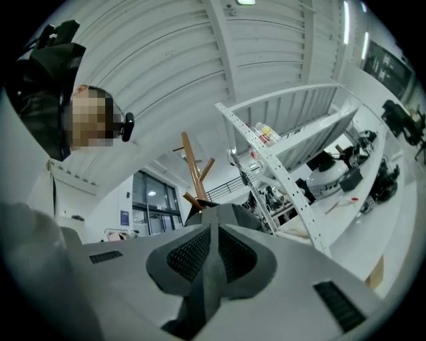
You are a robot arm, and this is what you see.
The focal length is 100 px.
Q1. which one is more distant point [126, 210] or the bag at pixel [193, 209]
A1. Point [126, 210]

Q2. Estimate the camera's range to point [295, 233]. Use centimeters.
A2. About 42 cm

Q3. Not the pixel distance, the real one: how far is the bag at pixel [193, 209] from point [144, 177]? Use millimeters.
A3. About 4927 mm

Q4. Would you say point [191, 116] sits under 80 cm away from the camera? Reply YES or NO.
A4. NO

